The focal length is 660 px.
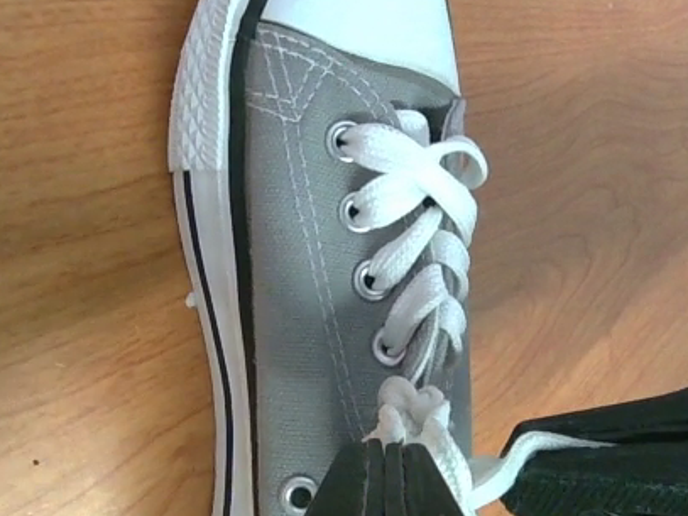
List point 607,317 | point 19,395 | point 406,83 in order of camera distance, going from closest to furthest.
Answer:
point 19,395 → point 406,83 → point 607,317

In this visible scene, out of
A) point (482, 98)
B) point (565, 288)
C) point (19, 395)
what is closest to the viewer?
point (19, 395)

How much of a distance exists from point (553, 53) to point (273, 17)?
0.638 ft

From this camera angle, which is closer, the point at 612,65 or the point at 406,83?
the point at 406,83

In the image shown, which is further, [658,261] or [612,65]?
[658,261]

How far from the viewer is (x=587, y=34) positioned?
32.7 cm

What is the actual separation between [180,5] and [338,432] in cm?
11.4

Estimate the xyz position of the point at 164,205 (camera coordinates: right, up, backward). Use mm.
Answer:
(-44, 13, -167)

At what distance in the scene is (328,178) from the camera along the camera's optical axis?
0.487ft

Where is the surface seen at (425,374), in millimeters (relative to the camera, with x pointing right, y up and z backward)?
(18, -26, -148)

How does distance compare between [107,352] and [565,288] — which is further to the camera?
[565,288]

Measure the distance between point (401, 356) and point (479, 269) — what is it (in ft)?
0.375

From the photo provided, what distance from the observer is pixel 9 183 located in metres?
0.143

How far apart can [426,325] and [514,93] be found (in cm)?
16.7

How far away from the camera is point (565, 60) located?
30.9cm

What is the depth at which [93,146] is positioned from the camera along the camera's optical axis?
15.5 centimetres

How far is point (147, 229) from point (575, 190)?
0.713ft

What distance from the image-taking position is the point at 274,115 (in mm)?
145

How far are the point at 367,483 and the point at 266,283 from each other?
0.232 ft

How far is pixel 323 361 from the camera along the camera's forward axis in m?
0.145

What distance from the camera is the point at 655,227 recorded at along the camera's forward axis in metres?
0.374

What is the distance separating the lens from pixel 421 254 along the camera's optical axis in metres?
0.151

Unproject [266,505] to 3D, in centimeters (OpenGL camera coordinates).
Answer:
(-1.6, -5.3, -14.3)
